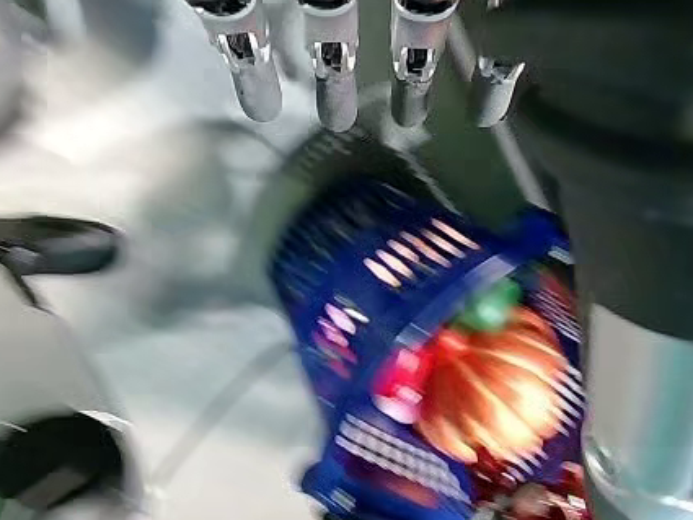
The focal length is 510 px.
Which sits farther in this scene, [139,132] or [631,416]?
[139,132]

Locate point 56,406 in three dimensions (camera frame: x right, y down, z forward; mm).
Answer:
(-182, 92, 337)

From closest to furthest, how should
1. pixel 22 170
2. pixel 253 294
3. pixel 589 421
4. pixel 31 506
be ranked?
pixel 589 421 < pixel 31 506 < pixel 22 170 < pixel 253 294

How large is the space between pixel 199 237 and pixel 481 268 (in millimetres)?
410

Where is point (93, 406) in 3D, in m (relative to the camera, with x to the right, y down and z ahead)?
(-0.165, 0.096, 0.348)

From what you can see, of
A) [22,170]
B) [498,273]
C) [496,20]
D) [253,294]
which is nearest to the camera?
[496,20]

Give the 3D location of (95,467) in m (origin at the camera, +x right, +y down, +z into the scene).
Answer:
(-0.146, 0.120, 0.311)

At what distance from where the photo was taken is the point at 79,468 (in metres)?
0.306

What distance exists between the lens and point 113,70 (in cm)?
54.9

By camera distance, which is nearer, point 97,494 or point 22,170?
point 97,494

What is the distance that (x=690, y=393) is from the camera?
6.5 cm

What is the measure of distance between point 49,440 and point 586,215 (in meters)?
0.344

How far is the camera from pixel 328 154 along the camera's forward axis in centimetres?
66.5

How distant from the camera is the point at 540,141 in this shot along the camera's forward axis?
6.2 cm

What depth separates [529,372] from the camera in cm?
59.4

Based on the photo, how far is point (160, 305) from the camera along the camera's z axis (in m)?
0.707

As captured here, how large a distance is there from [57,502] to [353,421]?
217mm

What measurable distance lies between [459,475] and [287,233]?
1.147 ft

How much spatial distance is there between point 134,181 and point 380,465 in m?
0.424

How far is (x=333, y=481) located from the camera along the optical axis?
46.4 cm

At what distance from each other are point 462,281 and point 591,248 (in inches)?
13.37

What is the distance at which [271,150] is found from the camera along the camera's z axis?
0.654 m

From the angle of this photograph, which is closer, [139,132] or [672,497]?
[672,497]
